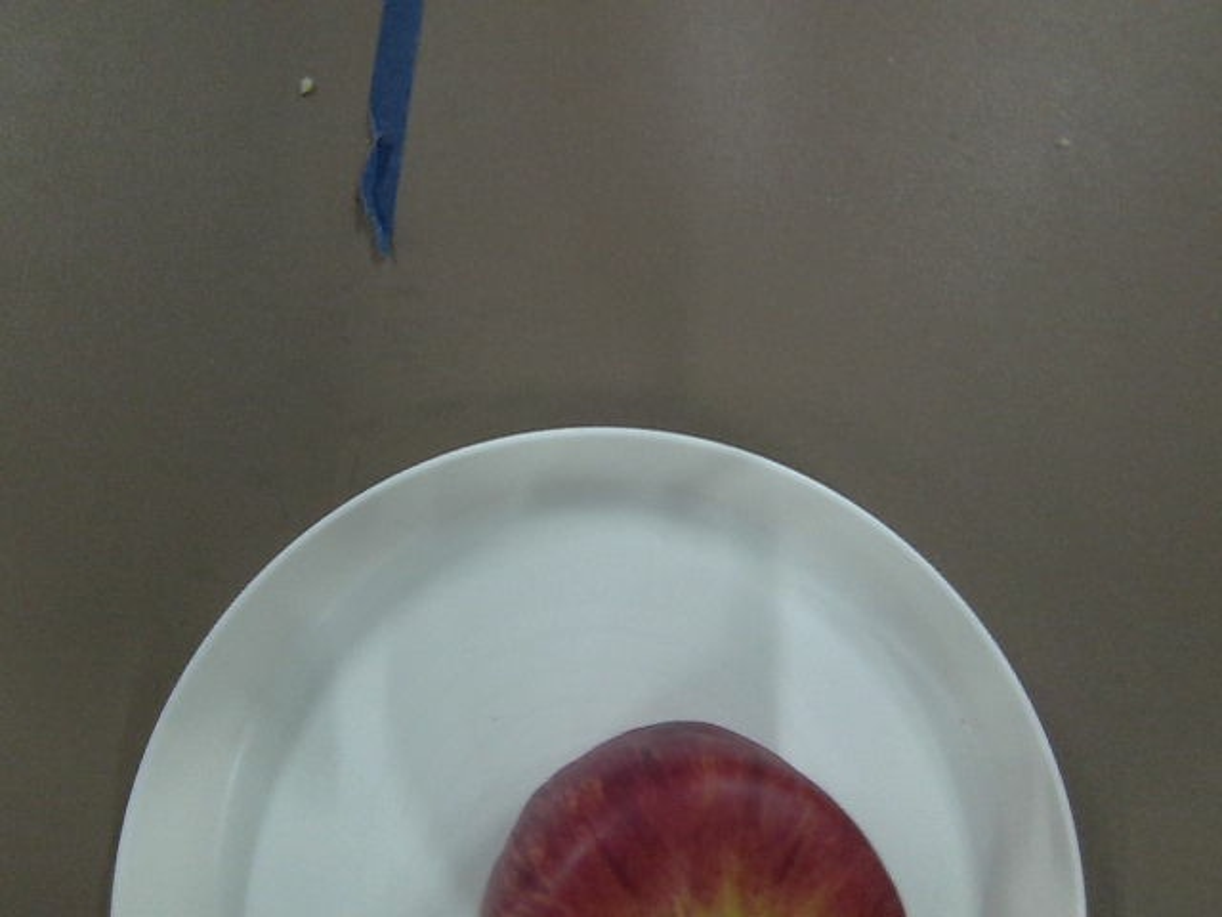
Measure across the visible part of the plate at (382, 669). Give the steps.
Actual span ≈ 16.6 cm
Opposite edges: (184, 672), (1012, 672)
Span in the image = 1012 − 184 = 828 px
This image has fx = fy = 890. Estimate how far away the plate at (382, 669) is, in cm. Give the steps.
Depth = focal length × actual span ÷ span in the image = 890 × 16.6 ÷ 828 = 17.8 cm
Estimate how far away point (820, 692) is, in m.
0.19
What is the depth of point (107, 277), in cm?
20.6
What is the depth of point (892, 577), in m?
0.19
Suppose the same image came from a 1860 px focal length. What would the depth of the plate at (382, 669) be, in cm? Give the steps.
Depth = focal length × actual span ÷ span in the image = 1860 × 16.6 ÷ 828 = 37.3 cm
